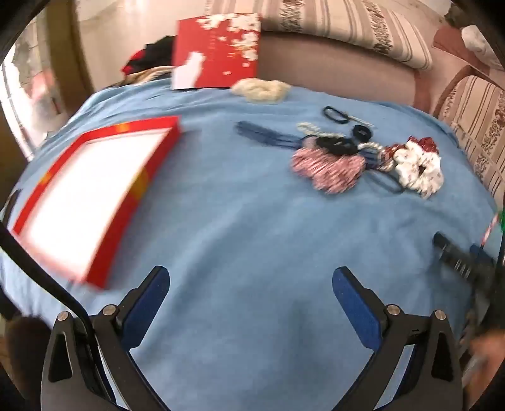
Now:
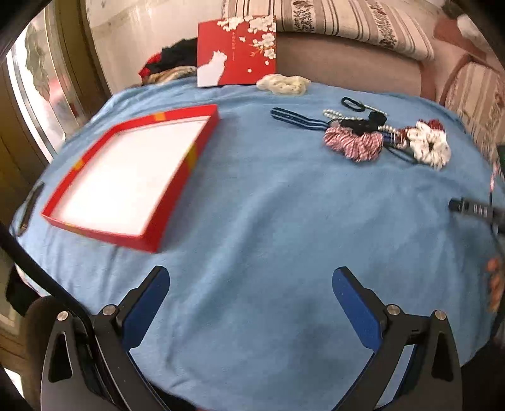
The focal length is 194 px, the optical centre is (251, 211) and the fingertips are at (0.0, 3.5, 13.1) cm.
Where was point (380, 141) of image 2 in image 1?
[361, 165]
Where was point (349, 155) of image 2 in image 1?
[318, 186]
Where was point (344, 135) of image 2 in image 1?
[316, 160]
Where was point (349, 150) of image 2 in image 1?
[319, 180]
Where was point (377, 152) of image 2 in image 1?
[355, 178]
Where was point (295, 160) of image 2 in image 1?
[256, 187]
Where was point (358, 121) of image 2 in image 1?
[337, 140]
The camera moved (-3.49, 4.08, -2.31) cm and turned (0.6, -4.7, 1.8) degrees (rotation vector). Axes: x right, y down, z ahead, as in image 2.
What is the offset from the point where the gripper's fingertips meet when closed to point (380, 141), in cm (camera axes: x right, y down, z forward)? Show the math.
Match in image 1: (361, 165)
Lens distortion: too large to triangulate
Depth: about 21.4 cm
Right of the camera: about 18.0 cm
Down from the camera: about -9.8 cm
From the fingertips = (right, down, depth) - fingertips = (18.0, -9.8, 21.4) - (0.0, 3.5, 13.1) = (18.0, -13.3, 8.3) cm
Between the fingers? no
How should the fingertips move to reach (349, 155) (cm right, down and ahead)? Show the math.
Match in image 1: (318, 186)
Lens distortion: too large to triangulate
Depth: about 21.6 cm
Right of the camera: about 12.4 cm
Down from the camera: about -7.0 cm
From the fingertips = (right, down, depth) - fingertips = (12.4, -7.0, 21.6) - (0.0, 3.5, 13.1) = (12.4, -10.5, 8.5) cm
Between the fingers? no
